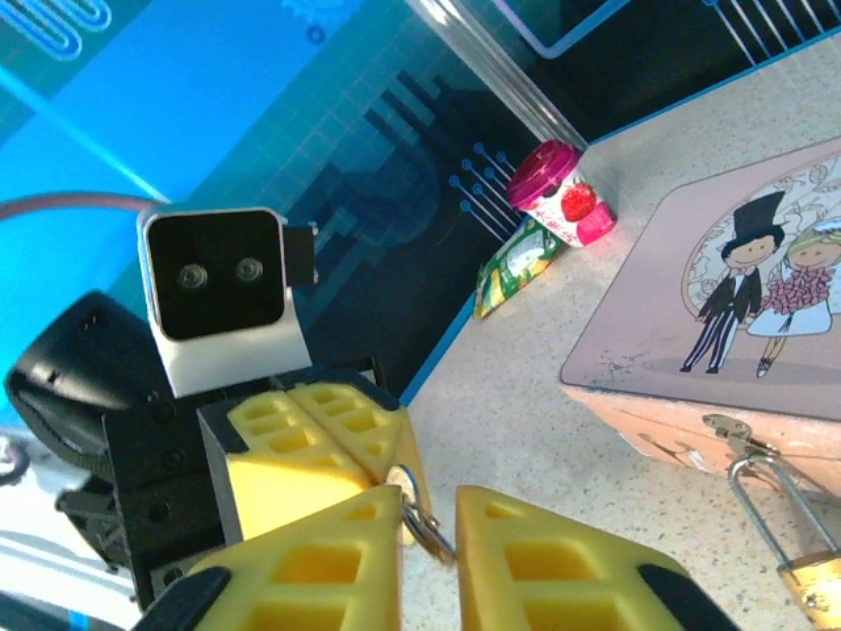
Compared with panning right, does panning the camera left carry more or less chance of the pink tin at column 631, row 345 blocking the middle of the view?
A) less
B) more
A)
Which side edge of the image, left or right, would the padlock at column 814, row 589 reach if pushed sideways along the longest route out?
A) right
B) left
B)
